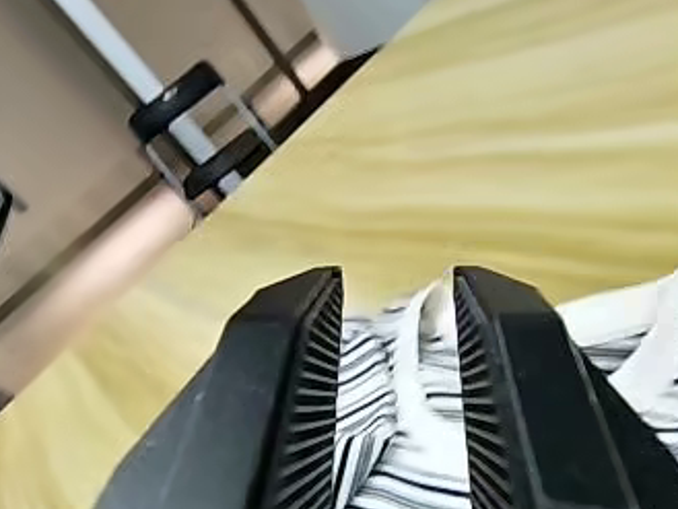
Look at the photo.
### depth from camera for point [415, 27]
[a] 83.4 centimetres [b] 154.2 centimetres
[a]

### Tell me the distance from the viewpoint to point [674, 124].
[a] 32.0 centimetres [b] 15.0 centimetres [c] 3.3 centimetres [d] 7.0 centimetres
[a]

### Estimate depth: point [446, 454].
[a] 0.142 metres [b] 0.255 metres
[b]

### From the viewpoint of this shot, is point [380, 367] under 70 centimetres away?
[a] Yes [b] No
[a]

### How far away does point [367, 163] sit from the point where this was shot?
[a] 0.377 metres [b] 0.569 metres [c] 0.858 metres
[b]

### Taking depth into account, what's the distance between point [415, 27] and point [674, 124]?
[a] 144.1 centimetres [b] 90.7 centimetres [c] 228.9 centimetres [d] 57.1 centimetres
[d]

